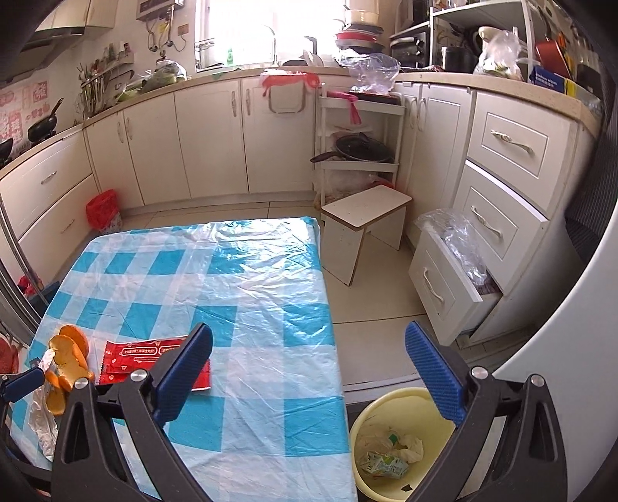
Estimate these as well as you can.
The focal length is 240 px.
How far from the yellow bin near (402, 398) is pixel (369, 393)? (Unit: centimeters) 25 cm
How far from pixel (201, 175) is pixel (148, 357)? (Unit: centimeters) 124 cm
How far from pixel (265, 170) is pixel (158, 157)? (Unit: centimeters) 66 cm
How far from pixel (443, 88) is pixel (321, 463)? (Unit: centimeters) 94 cm
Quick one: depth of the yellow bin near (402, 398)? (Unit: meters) 0.35 m
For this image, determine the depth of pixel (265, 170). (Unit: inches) 48 in
